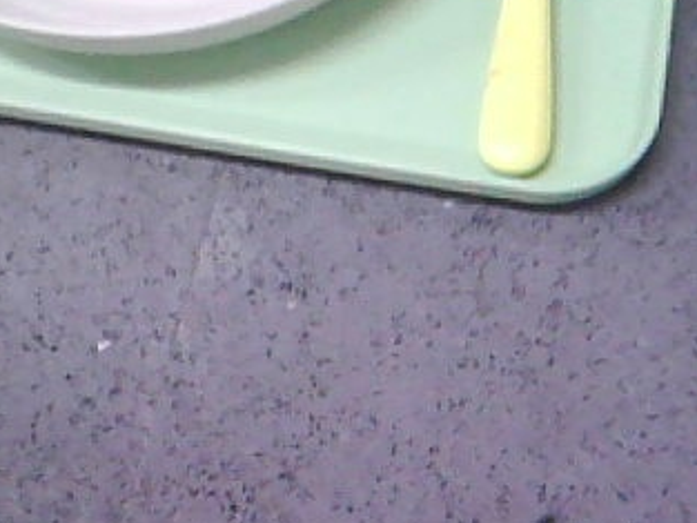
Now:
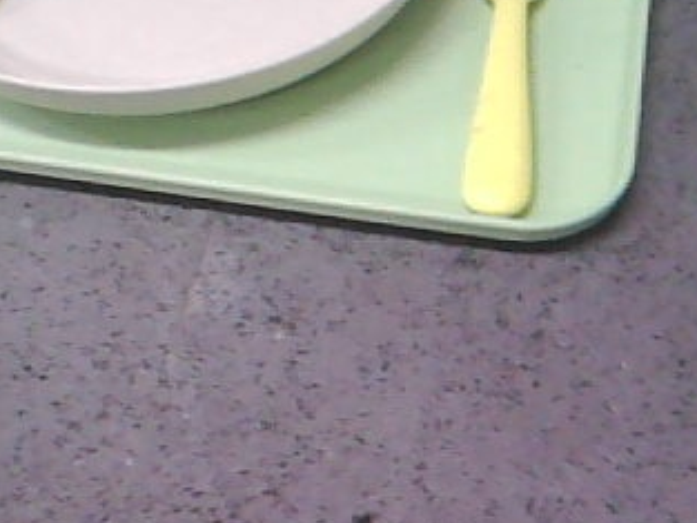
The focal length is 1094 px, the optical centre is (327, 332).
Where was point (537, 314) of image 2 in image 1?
[554, 283]
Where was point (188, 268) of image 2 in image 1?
[196, 226]
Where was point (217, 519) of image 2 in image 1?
[233, 504]
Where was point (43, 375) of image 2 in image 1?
[54, 345]
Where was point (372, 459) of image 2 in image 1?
[386, 441]
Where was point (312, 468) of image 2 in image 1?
[326, 450]
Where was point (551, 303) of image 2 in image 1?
[568, 271]
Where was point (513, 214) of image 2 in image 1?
[530, 172]
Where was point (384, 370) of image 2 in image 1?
[397, 344]
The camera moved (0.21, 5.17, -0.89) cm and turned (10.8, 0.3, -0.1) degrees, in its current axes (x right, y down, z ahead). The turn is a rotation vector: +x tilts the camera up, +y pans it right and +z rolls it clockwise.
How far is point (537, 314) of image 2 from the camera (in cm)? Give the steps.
Same point in image 1: (554, 283)
Lens distortion: small
Without the rotation = (554, 283) rotated by (-10.8, -0.3, 0.1) degrees = (550, 491)
Parallax in y = 491 - 314 = 177 px
Pixels from centre = 491 - 332 = 159 px
Depth = (focal length × move down - pixels from centre × move ahead) / parallax = (1094 × 5.17 - 159 × (-0.89)) / 177 = (5655.98 - (-141.51)) / 177 = 5797.49 / 177 = 32.8 cm
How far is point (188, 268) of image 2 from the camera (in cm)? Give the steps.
Same point in image 1: (196, 226)
Lens distortion: small
Without the rotation = (196, 226) rotated by (-10.8, -0.3, 0.1) degrees = (190, 433)
Parallax in y = 433 - 268 = 165 px
Pixels from centre = 433 - 332 = 101 px
Depth = (focal length × move down - pixels from centre × move ahead) / parallax = (1094 × 5.17 - 101 × (-0.89)) / 165 = (5655.98 - (-89.89)) / 165 = 5745.87 / 165 = 34.8 cm
